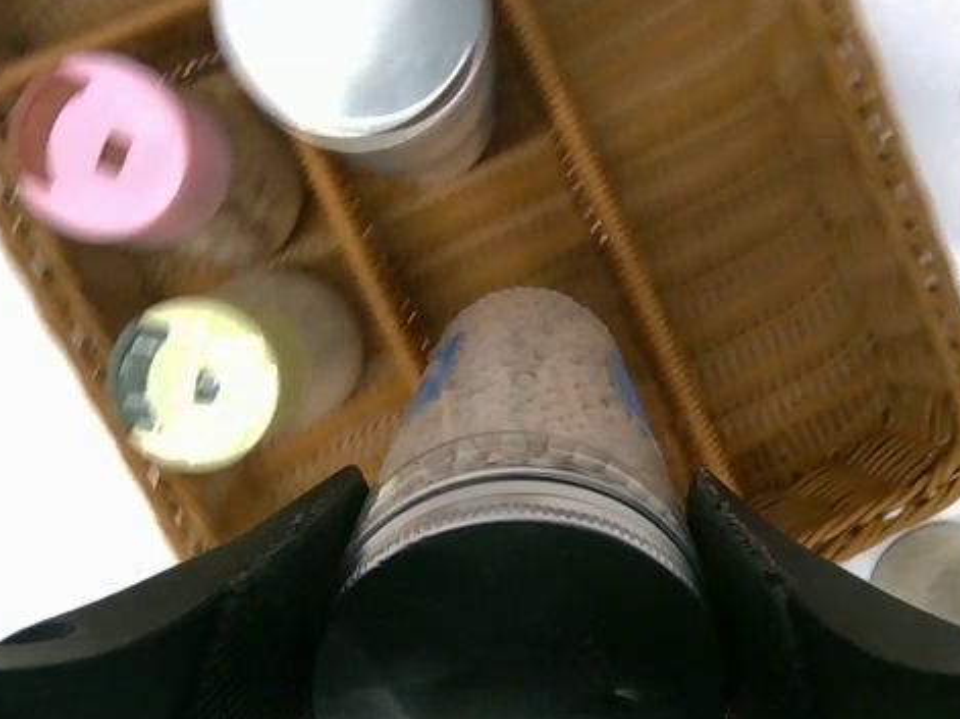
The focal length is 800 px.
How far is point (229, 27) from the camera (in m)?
0.171
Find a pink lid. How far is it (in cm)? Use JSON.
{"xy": [119, 157], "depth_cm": 21.2}
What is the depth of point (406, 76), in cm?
17.4
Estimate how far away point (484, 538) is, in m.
0.095
